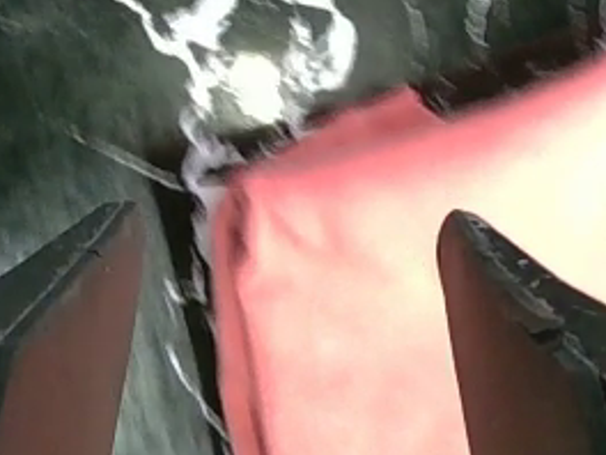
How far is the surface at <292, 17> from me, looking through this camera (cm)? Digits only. 22.3
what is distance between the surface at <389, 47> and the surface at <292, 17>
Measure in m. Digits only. 0.032
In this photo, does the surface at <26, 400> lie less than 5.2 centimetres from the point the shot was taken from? No
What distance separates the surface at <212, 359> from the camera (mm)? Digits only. 229
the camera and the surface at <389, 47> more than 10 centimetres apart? Yes
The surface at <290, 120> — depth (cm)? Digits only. 22.8
